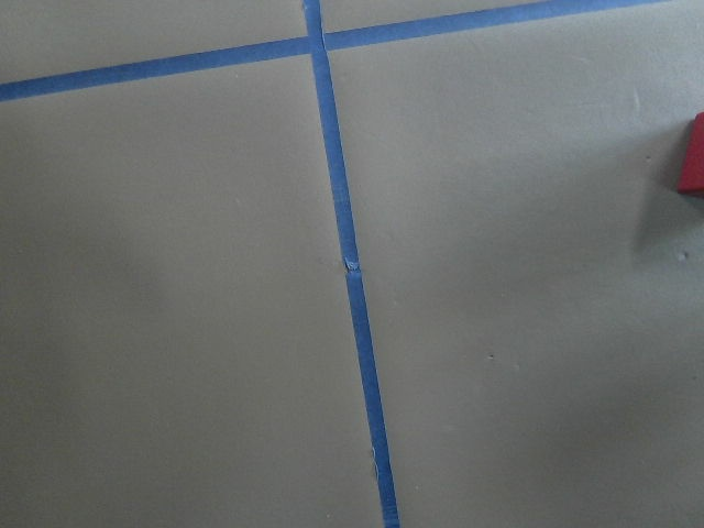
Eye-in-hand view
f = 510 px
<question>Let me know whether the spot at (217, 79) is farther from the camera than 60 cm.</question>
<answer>no</answer>
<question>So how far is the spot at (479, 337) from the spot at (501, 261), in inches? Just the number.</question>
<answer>1.9</answer>
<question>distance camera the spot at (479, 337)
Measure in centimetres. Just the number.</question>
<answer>31.9</answer>
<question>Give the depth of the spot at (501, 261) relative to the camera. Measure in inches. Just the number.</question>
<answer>12.4</answer>
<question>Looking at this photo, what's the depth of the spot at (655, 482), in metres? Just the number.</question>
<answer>0.329</answer>
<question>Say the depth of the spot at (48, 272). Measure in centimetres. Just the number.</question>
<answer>30.9</answer>
